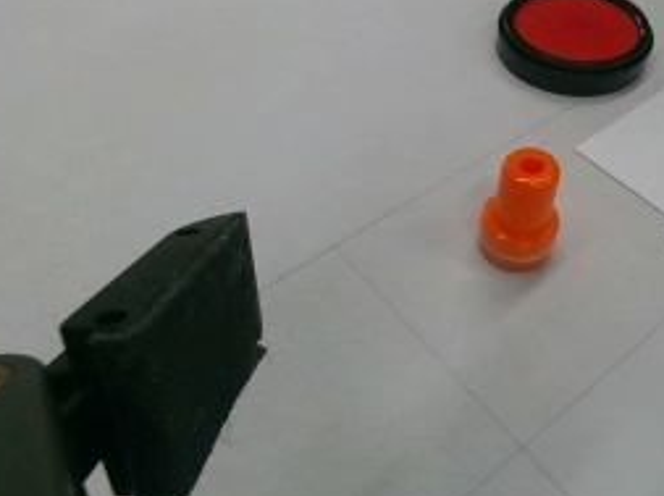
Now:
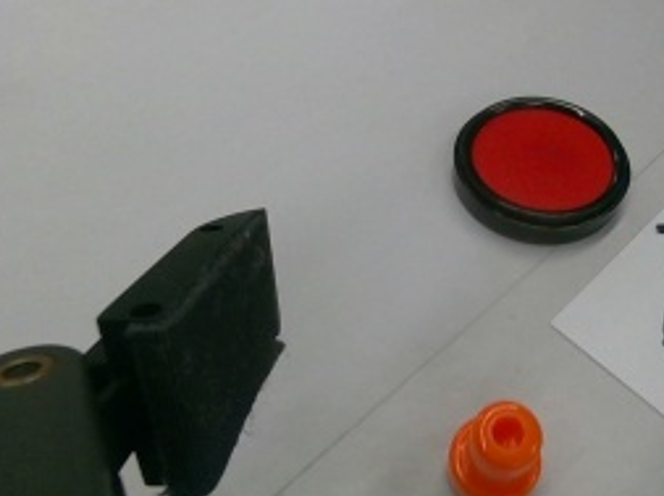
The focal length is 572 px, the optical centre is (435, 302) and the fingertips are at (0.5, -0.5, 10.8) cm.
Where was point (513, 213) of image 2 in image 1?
[549, 63]
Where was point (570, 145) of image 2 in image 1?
[601, 17]
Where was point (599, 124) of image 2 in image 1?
[626, 3]
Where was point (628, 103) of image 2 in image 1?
[657, 0]
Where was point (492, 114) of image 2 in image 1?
out of view
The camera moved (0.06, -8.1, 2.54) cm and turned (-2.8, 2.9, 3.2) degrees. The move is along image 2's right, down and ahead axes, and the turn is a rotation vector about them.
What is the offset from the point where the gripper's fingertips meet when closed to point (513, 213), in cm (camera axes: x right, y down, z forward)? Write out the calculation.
In image 1: (549, 63)
Lens distortion: small
Without the rotation = (549, 63) rotated by (2.8, -2.9, -3.2) degrees = (507, 26)
Shift in y = 26 - 213 = -187 px
Pixels from centre = 26 - 302 = -276 px
Depth = (focal length * move down - pixels from centre * move ahead) / shift = (572 * (-8.1) - (-276) * 2.54) / (-187) = (-4633.2 - (-701.04)) / (-187) = -3932.16 / (-187) = 21.0 cm
Right of the camera = (x - centre x) * depth / focal length = (513 - 435) * 21.0 / 572 = 2.9 cm
Down from the camera = (y - centre y) * depth / focal length = (213 - 302) * 21.0 / 572 = -3.3 cm
Offset = (right, down, depth) - fingertips = (2.9, -3.3, 21.0) - (0.5, -0.5, 10.8) = (2.4, -2.8, 10.2) cm
Would the fingertips close on that exact spot? no
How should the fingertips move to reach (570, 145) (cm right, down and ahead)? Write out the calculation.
In image 1: (601, 17)
Lens distortion: small
Without the rotation = (601, 17) rotated by (2.8, -2.9, -3.2) degrees = (557, -23)
Shift in y = -23 - 145 = -168 px
Pixels from centre = -23 - 302 = -325 px
Depth = (focal length * move down - pixels from centre * move ahead) / shift = (572 * (-8.1) - (-325) * 2.54) / (-168) = (-4633.2 - (-825.5)) / (-168) = -3807.7 / (-168) = 22.7 cm
Right of the camera = (x - centre x) * depth / focal length = (570 - 435) * 22.7 / 572 = 5.4 cm
Down from the camera = (y - centre y) * depth / focal length = (145 - 302) * 22.7 / 572 = -6.2 cm
Offset = (right, down, depth) - fingertips = (5.4, -6.2, 22.7) - (0.5, -0.5, 10.8) = (4.9, -5.7, 11.9) cm
Would the fingertips close on that exact spot? no
